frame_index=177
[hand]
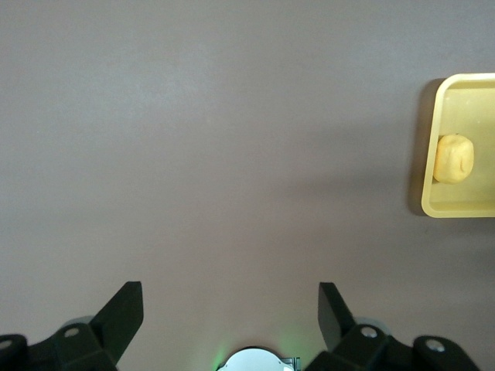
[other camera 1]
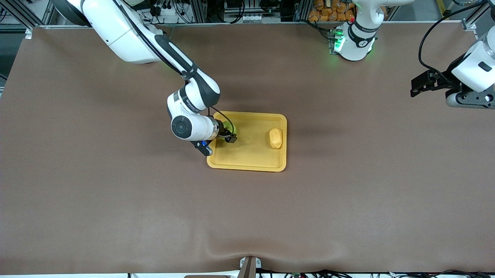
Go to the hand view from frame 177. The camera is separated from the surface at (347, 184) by 0.582 m.
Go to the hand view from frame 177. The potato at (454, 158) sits 0.526 m from the camera.
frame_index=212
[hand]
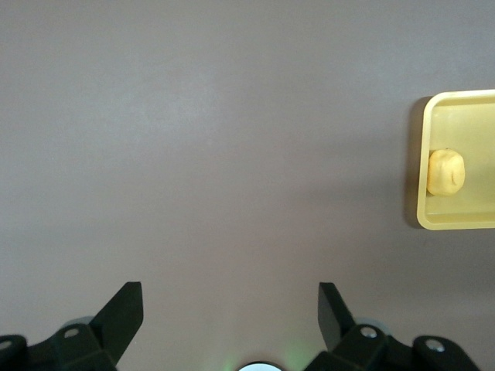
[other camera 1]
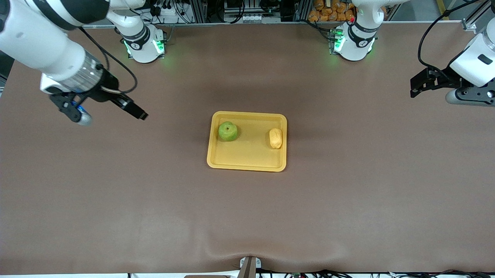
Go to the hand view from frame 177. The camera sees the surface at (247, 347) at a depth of 0.678 m.
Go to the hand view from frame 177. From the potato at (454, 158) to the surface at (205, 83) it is 0.463 m.
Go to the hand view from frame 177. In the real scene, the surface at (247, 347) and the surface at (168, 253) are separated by 0.285 m, point to point.
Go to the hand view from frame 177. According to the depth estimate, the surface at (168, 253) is 0.630 m from the camera.
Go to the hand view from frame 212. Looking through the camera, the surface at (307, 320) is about 0.661 m away.
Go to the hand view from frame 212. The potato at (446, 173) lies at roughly 0.545 m from the camera.
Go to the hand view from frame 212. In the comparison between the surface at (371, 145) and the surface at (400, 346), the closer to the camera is the surface at (400, 346).
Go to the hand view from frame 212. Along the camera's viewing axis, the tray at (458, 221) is 0.590 m out.
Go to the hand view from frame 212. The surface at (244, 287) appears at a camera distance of 0.655 m.
